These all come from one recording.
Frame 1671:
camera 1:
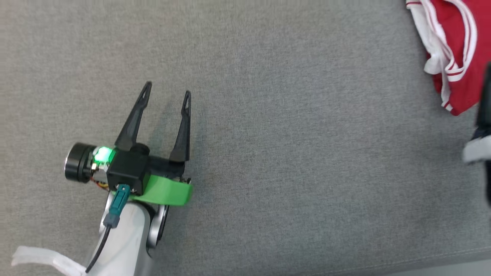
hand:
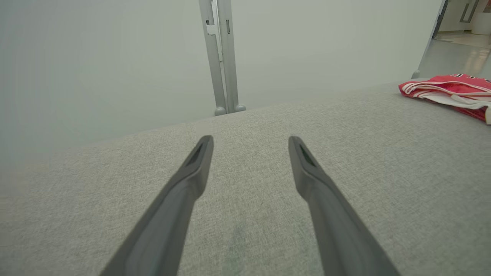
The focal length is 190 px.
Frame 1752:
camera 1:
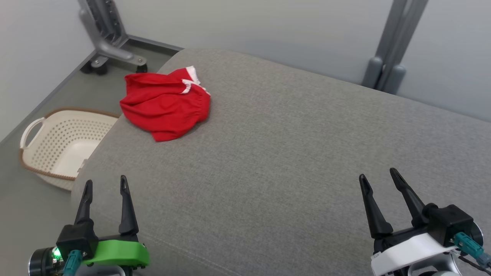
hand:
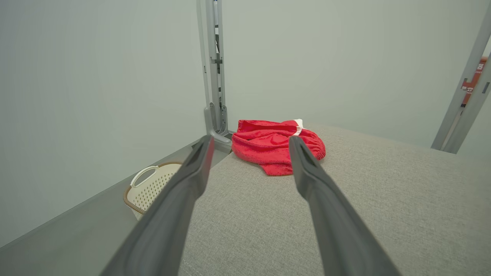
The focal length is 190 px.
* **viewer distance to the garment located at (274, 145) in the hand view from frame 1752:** 0.373 meters
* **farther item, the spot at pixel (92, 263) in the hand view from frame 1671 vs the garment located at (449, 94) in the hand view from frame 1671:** The garment located at (449, 94) in the hand view from frame 1671
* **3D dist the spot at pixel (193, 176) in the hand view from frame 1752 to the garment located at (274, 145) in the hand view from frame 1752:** 0.305 meters
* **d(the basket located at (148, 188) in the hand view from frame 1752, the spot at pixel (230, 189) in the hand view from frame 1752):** 0.493 meters
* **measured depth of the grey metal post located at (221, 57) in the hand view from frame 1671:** 0.570 meters
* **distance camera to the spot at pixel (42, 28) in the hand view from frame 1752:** 0.471 meters
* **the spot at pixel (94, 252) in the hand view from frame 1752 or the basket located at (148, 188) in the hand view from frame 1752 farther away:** The basket located at (148, 188) in the hand view from frame 1752
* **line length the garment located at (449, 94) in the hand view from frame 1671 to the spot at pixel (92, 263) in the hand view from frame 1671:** 0.501 meters
